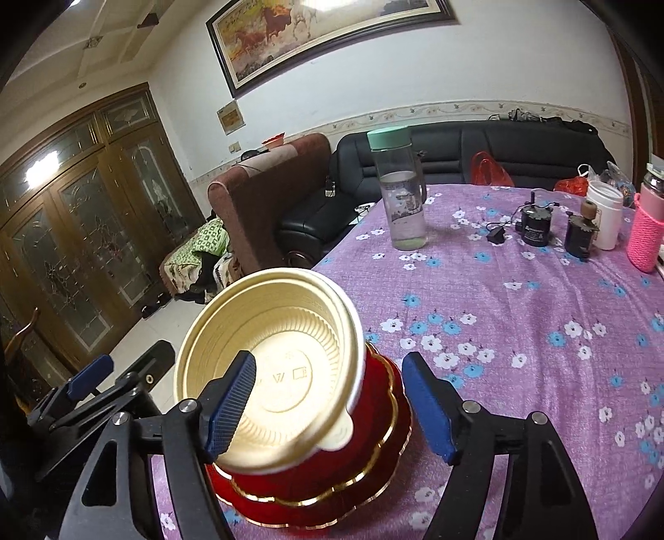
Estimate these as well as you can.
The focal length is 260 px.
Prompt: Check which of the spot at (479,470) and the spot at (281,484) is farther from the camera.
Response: the spot at (281,484)

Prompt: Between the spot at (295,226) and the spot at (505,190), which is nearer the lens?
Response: the spot at (505,190)

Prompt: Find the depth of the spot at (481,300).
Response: approximately 29.1 centimeters

